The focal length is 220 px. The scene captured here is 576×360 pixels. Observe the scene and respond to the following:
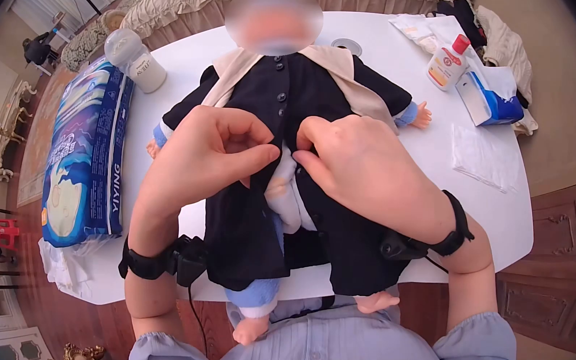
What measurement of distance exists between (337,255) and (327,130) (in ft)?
0.435

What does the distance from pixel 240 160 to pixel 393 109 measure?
23.2 centimetres

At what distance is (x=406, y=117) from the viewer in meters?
0.285

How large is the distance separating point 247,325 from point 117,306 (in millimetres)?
286

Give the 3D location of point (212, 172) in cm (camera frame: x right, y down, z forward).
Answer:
(-5.3, -0.5, 14.9)

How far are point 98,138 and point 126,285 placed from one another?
0.243 m

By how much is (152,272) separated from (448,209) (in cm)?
28.3

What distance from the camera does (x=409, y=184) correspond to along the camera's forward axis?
0.470ft

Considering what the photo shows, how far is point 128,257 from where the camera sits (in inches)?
6.34

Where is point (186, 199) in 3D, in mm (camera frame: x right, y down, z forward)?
(-74, 13, 149)

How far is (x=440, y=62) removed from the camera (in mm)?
286

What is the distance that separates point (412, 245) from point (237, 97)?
251mm

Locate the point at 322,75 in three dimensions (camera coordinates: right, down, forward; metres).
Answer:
(0.041, -0.125, 0.241)

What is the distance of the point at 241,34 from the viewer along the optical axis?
10.24 inches

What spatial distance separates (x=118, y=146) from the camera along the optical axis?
0.316 meters

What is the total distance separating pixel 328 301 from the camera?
1.110 ft

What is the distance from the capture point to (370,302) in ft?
0.783

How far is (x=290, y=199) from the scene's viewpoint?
21.6cm
